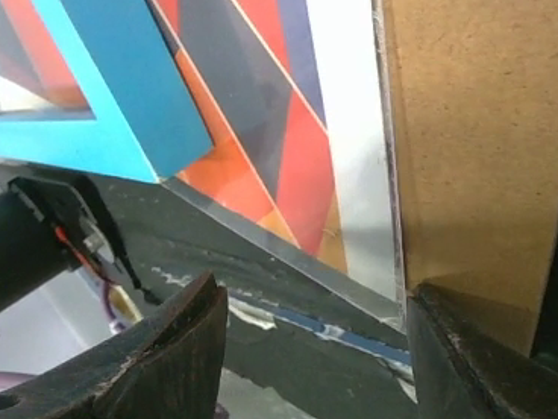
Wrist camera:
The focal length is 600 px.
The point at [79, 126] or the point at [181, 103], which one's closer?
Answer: the point at [181, 103]
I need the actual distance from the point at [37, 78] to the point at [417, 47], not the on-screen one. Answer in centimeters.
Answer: 21.4 cm
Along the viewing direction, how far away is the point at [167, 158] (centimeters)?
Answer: 16.9 cm
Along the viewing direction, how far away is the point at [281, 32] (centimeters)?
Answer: 12.5 cm
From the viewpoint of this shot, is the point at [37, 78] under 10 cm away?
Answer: no
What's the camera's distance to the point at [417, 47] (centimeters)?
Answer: 10.1 cm
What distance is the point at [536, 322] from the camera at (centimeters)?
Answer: 12.0 cm
